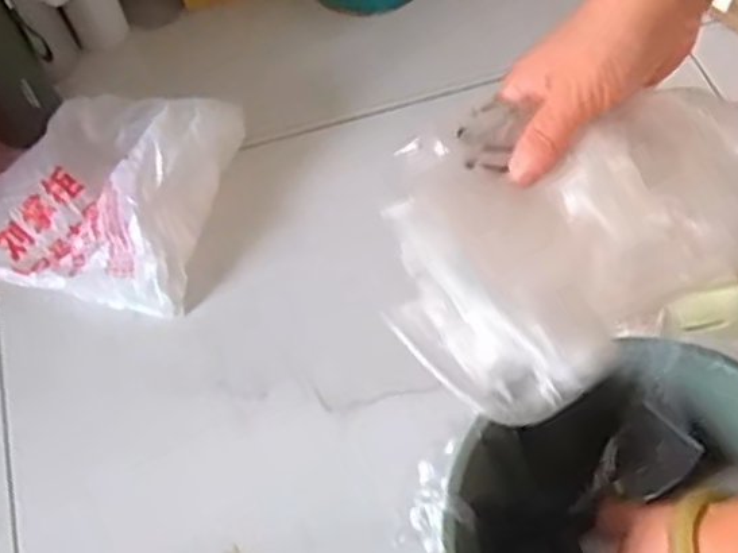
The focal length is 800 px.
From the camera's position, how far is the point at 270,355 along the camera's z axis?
2.513ft

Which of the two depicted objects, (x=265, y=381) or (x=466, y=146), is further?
(x=265, y=381)

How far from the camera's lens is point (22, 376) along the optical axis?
74.3cm

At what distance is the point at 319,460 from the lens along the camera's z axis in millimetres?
713

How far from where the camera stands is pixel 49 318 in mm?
767

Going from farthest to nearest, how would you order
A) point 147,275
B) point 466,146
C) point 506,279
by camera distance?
point 147,275 > point 466,146 > point 506,279

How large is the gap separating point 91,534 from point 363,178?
17.29 inches

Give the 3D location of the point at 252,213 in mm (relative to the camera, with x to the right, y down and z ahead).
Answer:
(-125, -68, 868)

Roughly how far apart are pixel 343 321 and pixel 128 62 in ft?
1.41

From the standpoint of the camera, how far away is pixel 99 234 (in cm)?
78.5

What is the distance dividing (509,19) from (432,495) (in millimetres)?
732

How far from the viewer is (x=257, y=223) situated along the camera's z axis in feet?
2.84

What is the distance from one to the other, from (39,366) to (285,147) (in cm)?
33.9

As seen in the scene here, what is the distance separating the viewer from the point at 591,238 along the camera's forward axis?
0.35 metres

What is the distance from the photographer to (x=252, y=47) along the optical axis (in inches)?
38.77

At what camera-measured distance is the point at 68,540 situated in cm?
66.4

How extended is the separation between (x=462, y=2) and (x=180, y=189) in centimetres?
44.8

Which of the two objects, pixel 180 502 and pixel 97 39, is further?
pixel 97 39

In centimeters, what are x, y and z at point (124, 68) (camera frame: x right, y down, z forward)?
(-28.5, -24.4, 94.5)

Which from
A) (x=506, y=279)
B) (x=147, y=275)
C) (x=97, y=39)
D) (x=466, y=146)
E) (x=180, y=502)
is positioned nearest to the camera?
(x=506, y=279)

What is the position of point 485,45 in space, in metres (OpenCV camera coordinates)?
(0.147, -0.294, 1.007)

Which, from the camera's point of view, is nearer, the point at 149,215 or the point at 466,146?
the point at 466,146
